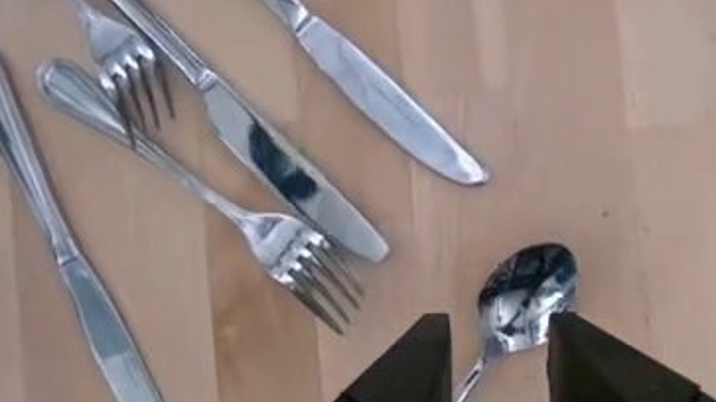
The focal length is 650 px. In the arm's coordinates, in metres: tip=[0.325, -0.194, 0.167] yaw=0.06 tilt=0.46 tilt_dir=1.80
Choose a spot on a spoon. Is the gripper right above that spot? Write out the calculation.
Spoon: at (521, 294)
Where the gripper would land: (493, 321)
Error right in the image ≈ 0.011 m
Error up in the image ≈ 0.010 m
Image right, in the arm's axes = (cos(yaw), sin(yaw)) = (cos(0.06), sin(0.06)) = (0.998, 0.060)
Image up, in the arm's axes = (-sin(yaw), cos(yaw)) = (-0.060, 0.998)
Move = error right × image right + error up × image up = 0.011 × (0.998, 0.060) + 0.010 × (-0.060, 0.998) = (0.010, 0.011) m
Goal = tip + move = (0.325, -0.194) + (0.010, 0.011) = (0.335, -0.183) m
Length of the move = √(0.010² + 0.011²) = 0.015 m
Lined up (within 0.02 m)? 0.015 < 0.02, so yes
